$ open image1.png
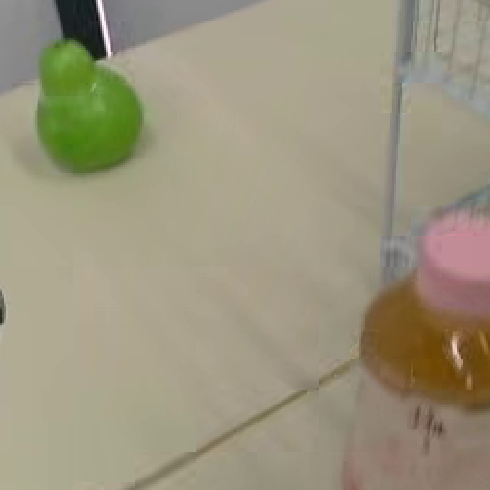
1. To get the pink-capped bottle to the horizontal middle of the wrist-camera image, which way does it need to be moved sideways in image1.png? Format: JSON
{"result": "left"}
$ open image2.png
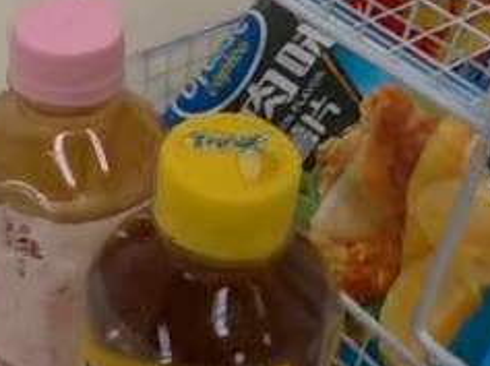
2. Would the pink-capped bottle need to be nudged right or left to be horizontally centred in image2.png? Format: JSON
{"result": "right"}
